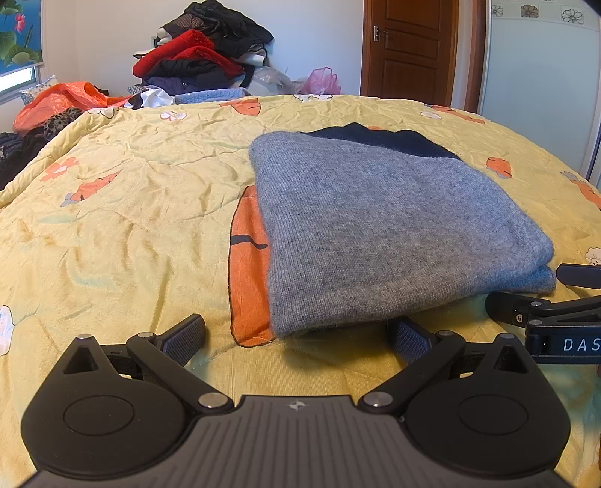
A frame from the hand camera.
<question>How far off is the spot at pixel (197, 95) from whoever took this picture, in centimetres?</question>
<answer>79.2</answer>
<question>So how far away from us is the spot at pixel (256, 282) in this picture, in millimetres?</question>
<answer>165</answer>
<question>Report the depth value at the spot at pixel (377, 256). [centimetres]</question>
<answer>14.3</answer>
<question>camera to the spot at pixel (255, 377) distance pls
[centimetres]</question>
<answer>12.5</answer>
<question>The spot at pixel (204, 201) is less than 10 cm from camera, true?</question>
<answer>no</answer>
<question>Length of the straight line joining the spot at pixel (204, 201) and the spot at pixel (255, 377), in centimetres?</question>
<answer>17.4</answer>
